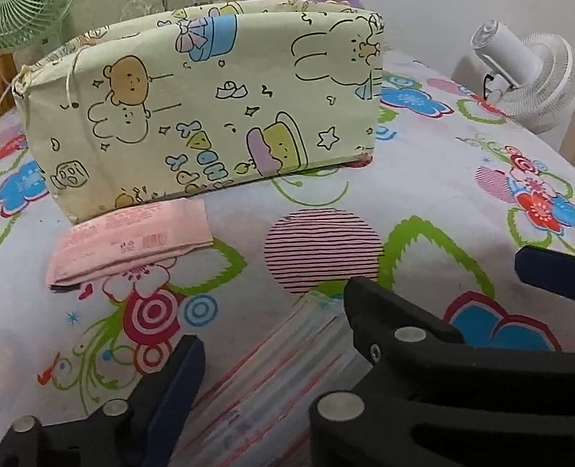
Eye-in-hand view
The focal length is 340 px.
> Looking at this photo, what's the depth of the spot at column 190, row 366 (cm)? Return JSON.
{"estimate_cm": 9}
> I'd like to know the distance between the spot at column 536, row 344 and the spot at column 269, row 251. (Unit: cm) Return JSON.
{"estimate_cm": 13}
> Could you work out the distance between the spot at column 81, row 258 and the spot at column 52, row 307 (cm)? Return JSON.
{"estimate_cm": 3}
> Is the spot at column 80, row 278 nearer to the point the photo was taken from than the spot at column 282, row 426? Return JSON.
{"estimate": false}
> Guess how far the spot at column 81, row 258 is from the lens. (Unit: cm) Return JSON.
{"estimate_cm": 15}
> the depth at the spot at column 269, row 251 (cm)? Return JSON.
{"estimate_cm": 16}
